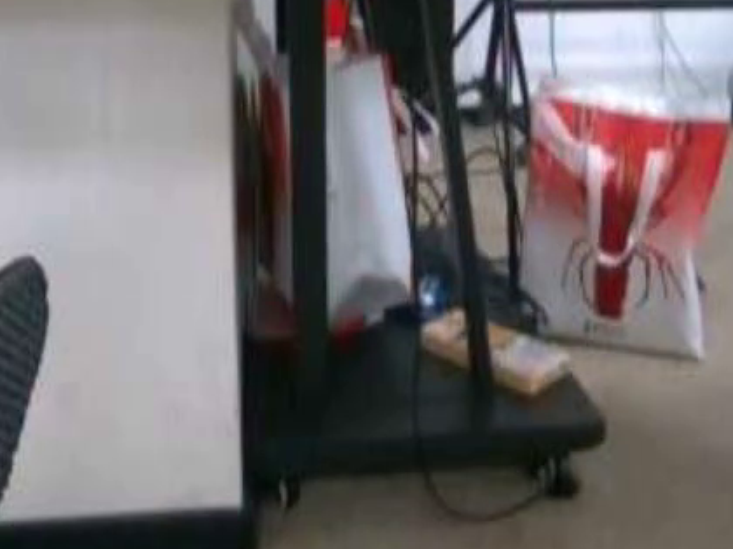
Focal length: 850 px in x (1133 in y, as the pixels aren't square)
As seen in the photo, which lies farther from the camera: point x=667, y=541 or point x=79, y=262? point x=667, y=541
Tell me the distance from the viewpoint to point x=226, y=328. approximately 85.7 centimeters
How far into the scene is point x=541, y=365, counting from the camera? approximately 107.6 centimeters
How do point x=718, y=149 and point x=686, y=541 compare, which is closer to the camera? point x=686, y=541
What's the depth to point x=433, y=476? approximately 106.8 centimeters
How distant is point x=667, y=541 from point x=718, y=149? approximately 51.2 centimeters
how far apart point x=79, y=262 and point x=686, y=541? approximately 68.5 centimeters
